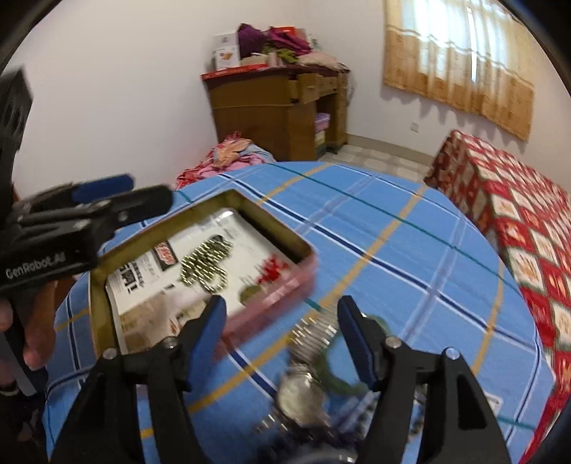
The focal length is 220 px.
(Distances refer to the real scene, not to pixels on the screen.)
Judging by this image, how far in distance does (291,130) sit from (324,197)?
94.4cm

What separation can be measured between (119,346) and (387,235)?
11.89 inches

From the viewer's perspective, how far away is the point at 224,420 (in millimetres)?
115

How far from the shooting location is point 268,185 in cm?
31.4

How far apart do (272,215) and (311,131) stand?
121.7cm

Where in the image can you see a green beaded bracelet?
(343,384)

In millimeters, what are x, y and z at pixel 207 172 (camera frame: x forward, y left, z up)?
(1082, 378, 378)

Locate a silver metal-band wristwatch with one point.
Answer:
(303, 393)

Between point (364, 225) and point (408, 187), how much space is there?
12.8 centimetres

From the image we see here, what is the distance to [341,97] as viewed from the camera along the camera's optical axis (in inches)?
58.69

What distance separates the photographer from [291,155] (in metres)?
1.16

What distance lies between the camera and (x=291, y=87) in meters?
0.87

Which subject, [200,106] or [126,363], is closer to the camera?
[126,363]

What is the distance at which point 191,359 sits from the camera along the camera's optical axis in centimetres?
6.8

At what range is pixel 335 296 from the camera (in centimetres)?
18.6

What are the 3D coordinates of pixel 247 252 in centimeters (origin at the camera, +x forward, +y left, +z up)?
(22.9, 3.3, -0.9)

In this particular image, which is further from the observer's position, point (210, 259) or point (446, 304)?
point (210, 259)

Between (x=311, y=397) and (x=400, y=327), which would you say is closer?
(x=311, y=397)

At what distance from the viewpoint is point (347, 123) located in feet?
6.05
